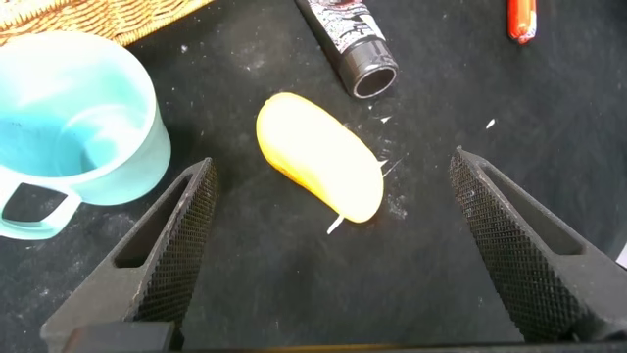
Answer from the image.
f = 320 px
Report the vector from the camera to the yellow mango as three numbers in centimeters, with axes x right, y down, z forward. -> (0.3, -2.0, 23.2)
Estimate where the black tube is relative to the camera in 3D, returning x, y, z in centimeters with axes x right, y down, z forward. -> (3.0, -14.2, 28.8)
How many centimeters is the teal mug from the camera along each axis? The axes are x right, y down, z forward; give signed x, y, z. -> (-16.3, -2.5, 23.1)
